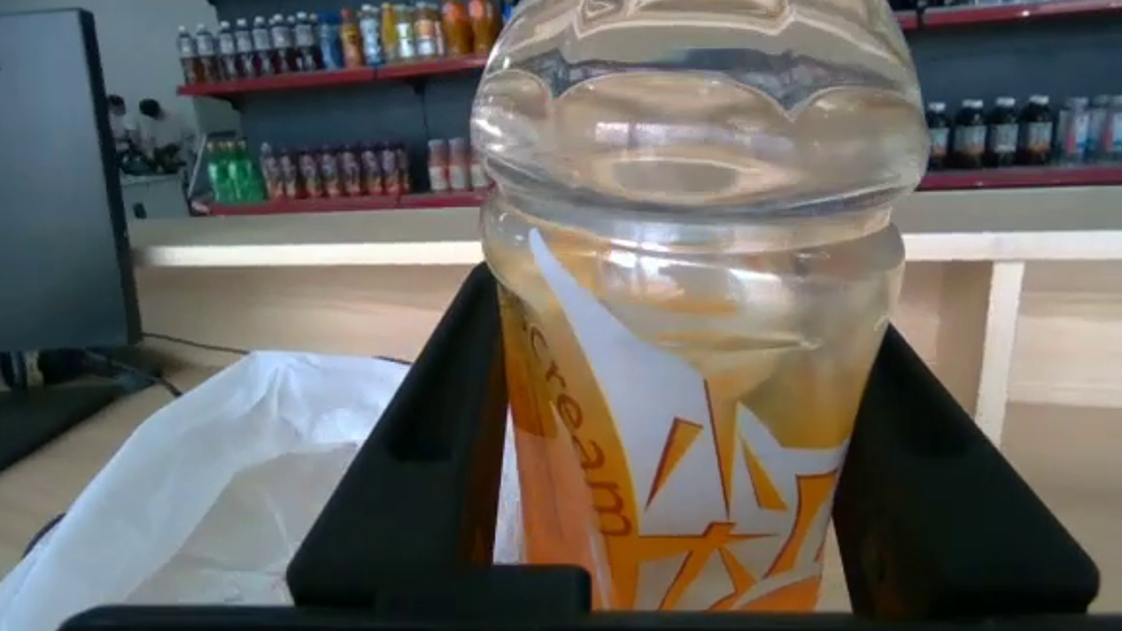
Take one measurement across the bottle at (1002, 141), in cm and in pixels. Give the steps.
Physical size ≈ 16.4 cm
Edges: (1000, 165), (1007, 97)
Apparent size = √((1007 − 1000)² + (165 − 97)²) = 68 px
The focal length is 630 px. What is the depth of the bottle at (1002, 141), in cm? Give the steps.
Distance = focal length × physical size ÷ apparent size = 630 × 16.4 ÷ 68 = 151.9 cm
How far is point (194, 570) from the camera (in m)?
0.406
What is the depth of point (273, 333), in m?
0.693
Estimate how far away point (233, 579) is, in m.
0.404
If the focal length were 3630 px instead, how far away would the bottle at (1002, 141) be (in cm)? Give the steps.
Distance = focal length × physical size ÷ apparent size = 3630 × 16.4 ÷ 68 = 875.5 cm
